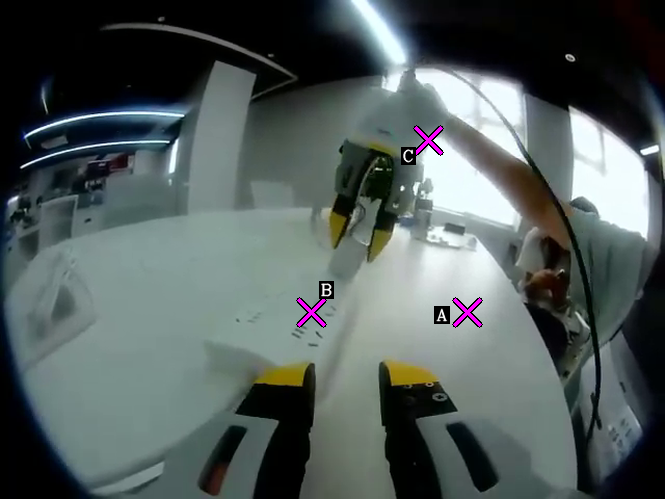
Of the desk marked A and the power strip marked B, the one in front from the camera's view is the power strip.
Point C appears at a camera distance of 151 mm.
